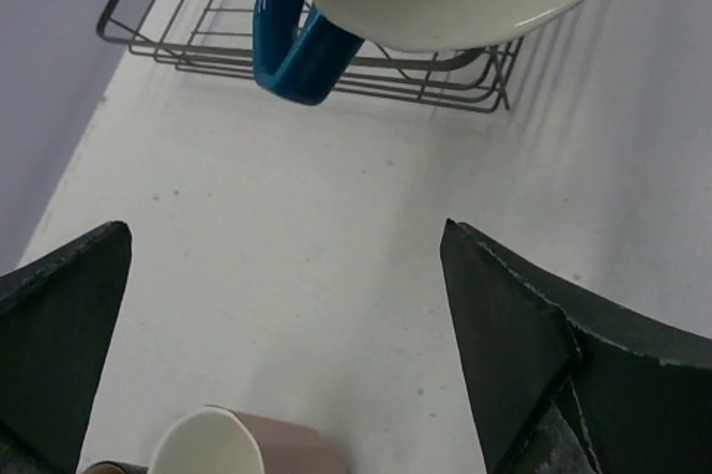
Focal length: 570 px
[request] For a time-of-flight sensor at the lens, would the pale pink cup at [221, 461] or the blue mug return its echo earlier? Answer the blue mug or the pale pink cup.
[reply] The blue mug
[request] If this photo were rotated a quarter turn anticlockwise, which part would the pale pink cup end up in, top or bottom?
[reply] Bottom
[request] If I tell someone to run a cable straight from the camera to one object, which needs more cable, the pale pink cup or the blue mug?
[reply] The pale pink cup
[request] After mirroring the image left-to-right, which would appear higher, the blue mug or the pale pink cup?
[reply] The blue mug
[request] Shifting the gripper to the camera's right: is that moving closer to the pale pink cup?
[reply] No
